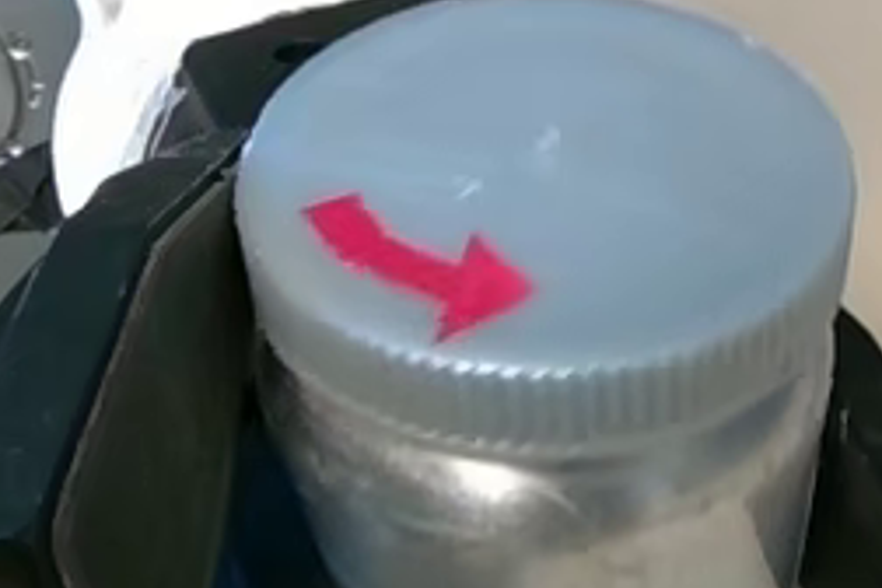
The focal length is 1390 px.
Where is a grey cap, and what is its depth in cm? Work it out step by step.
Pixel: (544, 222)
Endpoints: (239, 220), (852, 220)
Size in pixels = 852 - 239 = 613 px
Actual size ≈ 5.1 cm
Depth = focal length × actual size / size in pixels = 1390 × 5.1 / 613 = 11.6 cm
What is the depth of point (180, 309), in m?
0.105
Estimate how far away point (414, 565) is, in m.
0.119
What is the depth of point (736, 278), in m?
0.112
